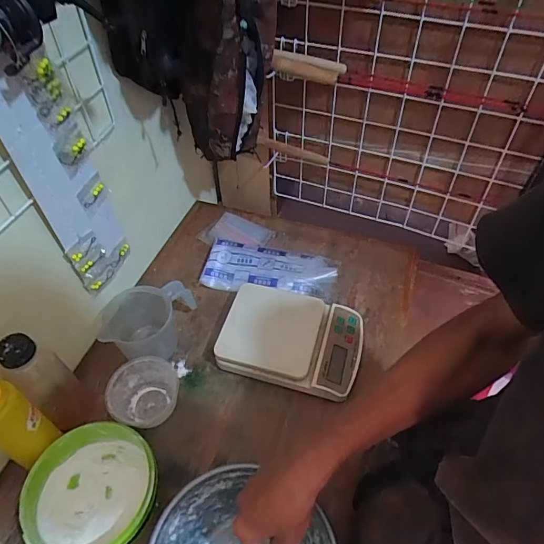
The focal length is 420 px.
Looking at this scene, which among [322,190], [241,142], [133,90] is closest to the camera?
[133,90]

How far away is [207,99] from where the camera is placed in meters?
0.639

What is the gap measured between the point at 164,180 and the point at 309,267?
322 mm

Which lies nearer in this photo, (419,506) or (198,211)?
(419,506)

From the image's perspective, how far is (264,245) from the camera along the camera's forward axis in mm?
858

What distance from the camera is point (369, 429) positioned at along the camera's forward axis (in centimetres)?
39.2

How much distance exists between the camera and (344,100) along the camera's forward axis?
2.379ft

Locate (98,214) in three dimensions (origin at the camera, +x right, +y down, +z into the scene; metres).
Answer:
(-0.250, -0.083, 0.609)

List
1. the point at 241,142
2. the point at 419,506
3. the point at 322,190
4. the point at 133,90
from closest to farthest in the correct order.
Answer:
the point at 419,506, the point at 133,90, the point at 241,142, the point at 322,190

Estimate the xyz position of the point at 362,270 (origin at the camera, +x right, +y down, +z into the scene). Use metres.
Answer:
(0.172, -0.003, 0.803)

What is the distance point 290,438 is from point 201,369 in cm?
17.7

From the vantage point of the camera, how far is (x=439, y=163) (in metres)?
0.746

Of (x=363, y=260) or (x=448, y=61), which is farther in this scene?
(x=363, y=260)

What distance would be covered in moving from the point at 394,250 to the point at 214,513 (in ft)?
1.830

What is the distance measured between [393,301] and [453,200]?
8.79 inches

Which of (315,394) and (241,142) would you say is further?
(241,142)

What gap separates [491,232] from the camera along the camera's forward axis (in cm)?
33.0

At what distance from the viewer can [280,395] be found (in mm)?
647

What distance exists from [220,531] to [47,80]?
0.567 meters

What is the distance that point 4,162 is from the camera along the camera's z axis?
1.528 ft

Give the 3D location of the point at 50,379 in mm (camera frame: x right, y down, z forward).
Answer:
(-287, 140, 549)

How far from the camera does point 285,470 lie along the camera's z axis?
1.328ft

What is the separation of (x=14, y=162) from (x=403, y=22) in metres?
0.537
